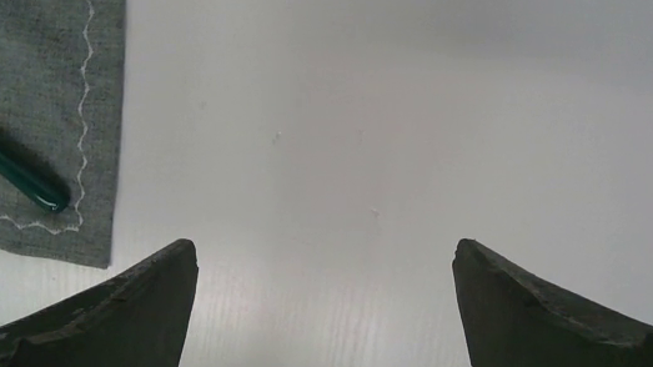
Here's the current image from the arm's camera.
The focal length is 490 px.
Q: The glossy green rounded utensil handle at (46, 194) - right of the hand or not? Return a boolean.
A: False
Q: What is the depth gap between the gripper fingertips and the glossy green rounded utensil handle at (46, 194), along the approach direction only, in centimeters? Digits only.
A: 10.1
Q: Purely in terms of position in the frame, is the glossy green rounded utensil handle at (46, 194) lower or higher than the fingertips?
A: Higher
